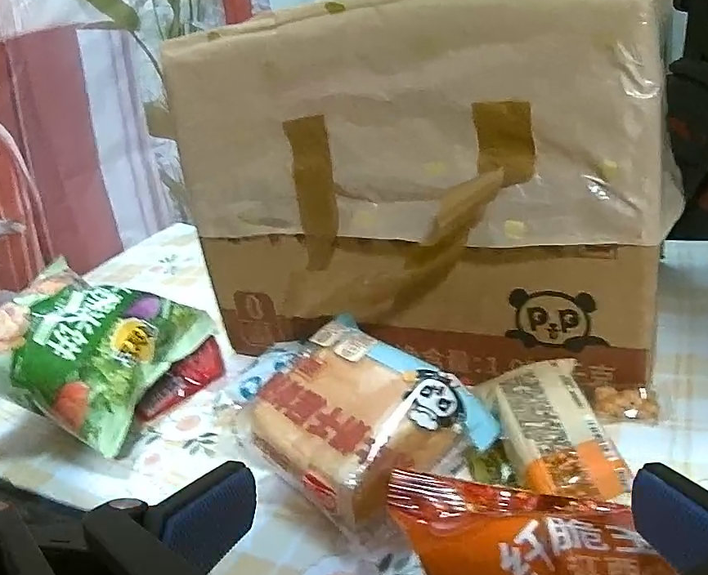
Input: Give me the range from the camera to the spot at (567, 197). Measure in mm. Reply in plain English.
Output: The estimated depth of the spot at (567, 197) from the camera is 266 mm.
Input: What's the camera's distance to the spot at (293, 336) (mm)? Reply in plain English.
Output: The depth of the spot at (293, 336) is 396 mm.
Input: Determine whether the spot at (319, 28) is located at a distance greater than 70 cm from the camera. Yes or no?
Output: no
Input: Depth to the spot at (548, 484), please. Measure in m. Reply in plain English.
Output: The spot at (548, 484) lies at roughly 0.235 m from the camera.
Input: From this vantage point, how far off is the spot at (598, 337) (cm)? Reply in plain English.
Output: Seen from the camera, the spot at (598, 337) lies at a depth of 28.9 cm.
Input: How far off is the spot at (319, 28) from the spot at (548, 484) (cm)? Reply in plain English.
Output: As the crow flies, the spot at (548, 484) to the spot at (319, 28) is 24.2 cm.
